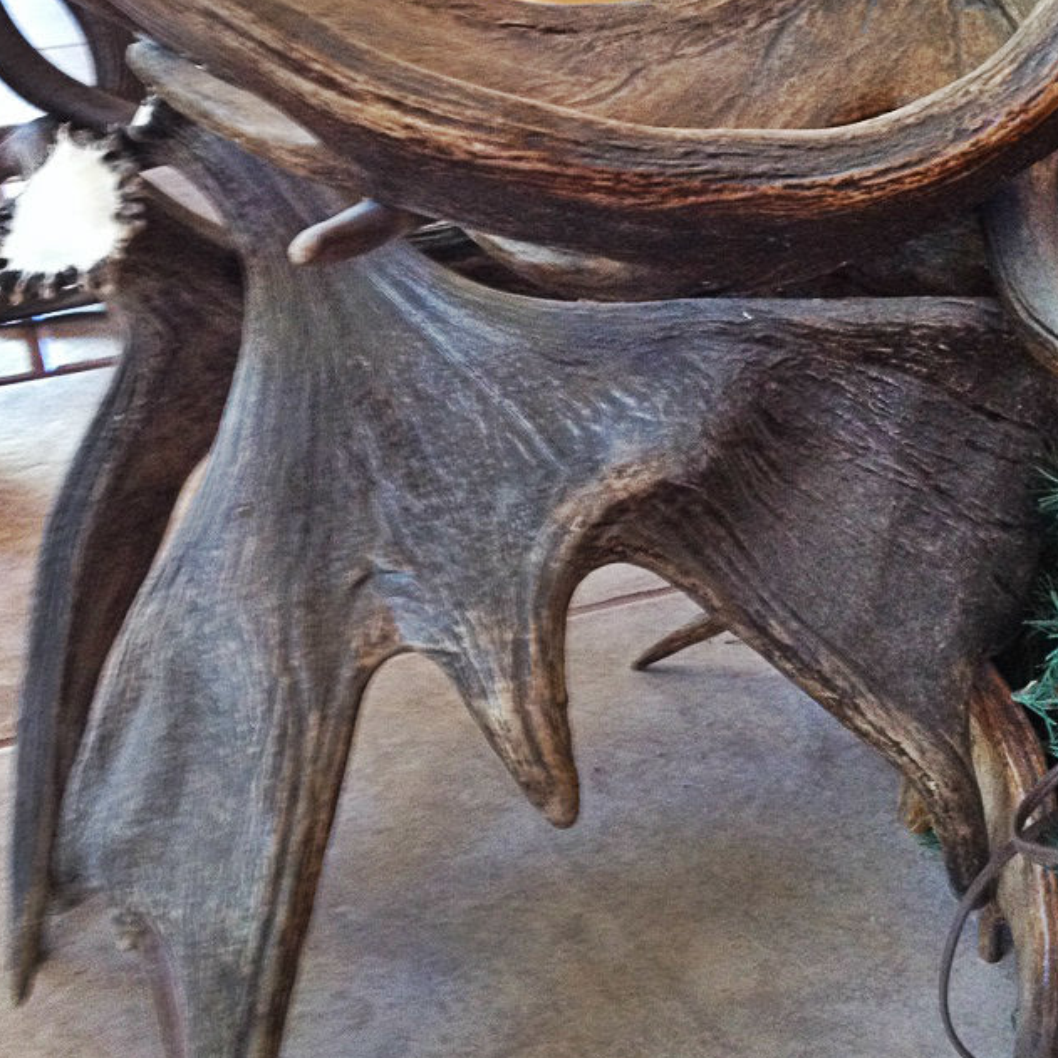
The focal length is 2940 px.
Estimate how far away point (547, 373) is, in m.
1.166
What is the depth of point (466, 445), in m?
1.167
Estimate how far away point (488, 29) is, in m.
1.197
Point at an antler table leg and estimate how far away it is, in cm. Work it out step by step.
Position in the image: (480, 577)
Edge pixels: (66, 807), (1003, 329)
Apparent span = √((1003 − 66)² + (807 − 329)²) = 1052 px
Actual span ≈ 41.7 cm
Depth = focal length × actual span ÷ apparent span = 2940 × 41.7 ÷ 1052 = 116.5 cm
